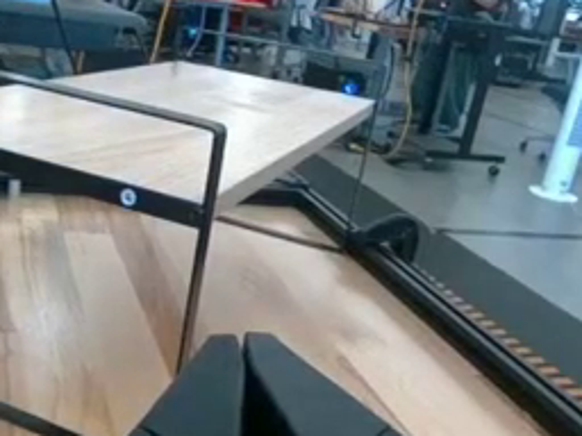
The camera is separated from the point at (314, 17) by 394.4 cm.
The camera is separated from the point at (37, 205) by 67.9 cm.
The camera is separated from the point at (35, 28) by 114.7 cm.
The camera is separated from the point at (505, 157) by 465.4 cm.
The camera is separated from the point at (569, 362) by 252.2 cm.
